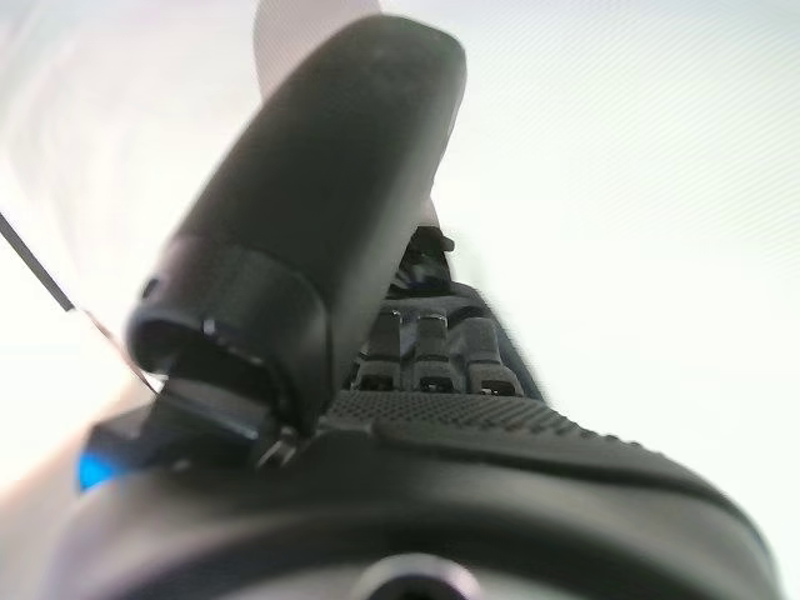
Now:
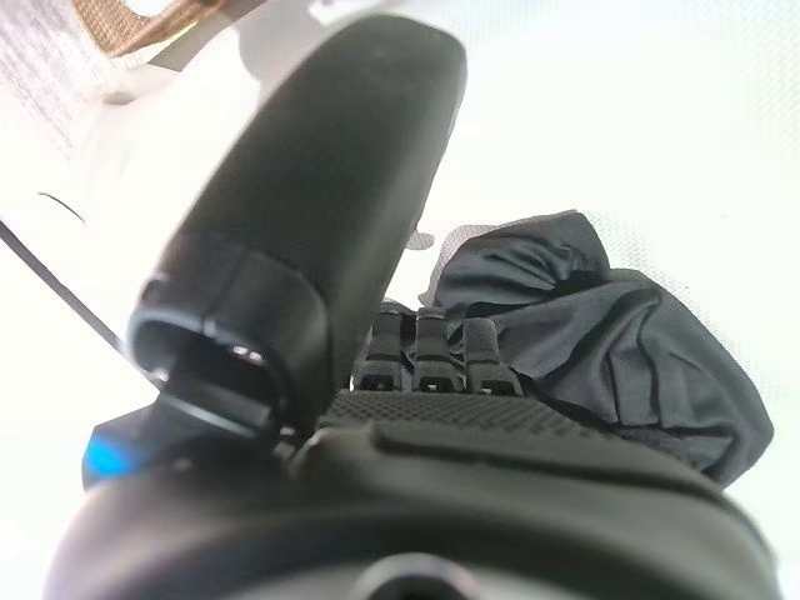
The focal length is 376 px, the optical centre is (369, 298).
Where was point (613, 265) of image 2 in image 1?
[454, 277]
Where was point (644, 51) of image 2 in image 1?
[516, 92]
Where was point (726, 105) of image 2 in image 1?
[561, 166]
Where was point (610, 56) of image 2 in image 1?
[490, 86]
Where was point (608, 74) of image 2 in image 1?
[484, 102]
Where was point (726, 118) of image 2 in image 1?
[558, 177]
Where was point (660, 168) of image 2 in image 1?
[500, 205]
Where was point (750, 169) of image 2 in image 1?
[563, 228]
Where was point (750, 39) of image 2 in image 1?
[597, 111]
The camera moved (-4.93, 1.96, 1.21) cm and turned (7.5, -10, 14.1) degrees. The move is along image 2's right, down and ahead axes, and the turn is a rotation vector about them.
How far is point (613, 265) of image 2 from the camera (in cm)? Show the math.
Same point in image 1: (454, 277)
Lens distortion: small
Without the rotation = (454, 277) rotated by (-7.5, 10, -14.1) degrees = (524, 297)
Shift in x = 524 − 613 = -89 px
Pixels from centre = 524 − 369 = 155 px
Depth = (focal length × move right − pixels from centre × move ahead) ÷ shift = (376 × (-4.93) − 155 × 1.21) ÷ (-89) = (-1853.68 − 187.55) ÷ (-89) = -2041.23 ÷ (-89) = 22.9 cm
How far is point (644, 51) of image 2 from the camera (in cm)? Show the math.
Same point in image 1: (516, 92)
Lens distortion: small
Without the rotation = (516, 92) rotated by (-7.5, 10, -14.1) degrees = (533, 103)
Shift in x = 533 − 644 = -111 px
Pixels from centre = 533 − 369 = 164 px
Depth = (focal length × move right − pixels from centre × move ahead) ÷ shift = (376 × (-4.93) − 164 × 1.21) ÷ (-111) = (-1853.68 − 198.44) ÷ (-111) = -2052.12 ÷ (-111) = 18.5 cm
